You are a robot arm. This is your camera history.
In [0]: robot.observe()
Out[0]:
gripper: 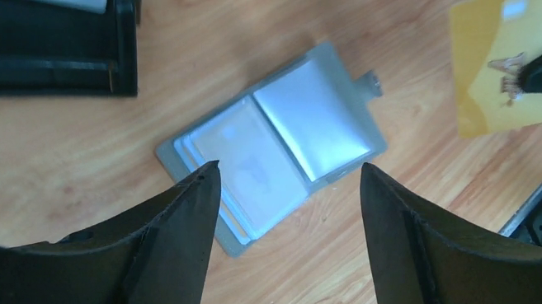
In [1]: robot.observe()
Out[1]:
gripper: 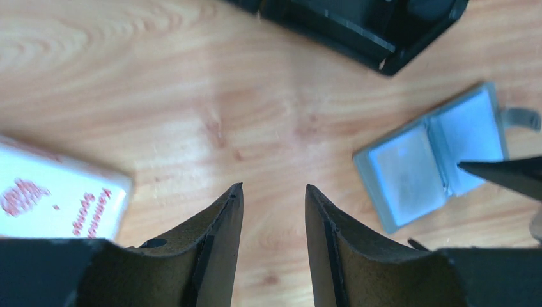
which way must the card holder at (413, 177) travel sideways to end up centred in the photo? left
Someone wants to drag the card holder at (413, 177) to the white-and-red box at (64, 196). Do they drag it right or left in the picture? left
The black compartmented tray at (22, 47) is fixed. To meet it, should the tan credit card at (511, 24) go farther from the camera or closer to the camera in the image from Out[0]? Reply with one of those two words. farther
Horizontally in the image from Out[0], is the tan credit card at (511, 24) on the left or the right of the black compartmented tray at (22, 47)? right
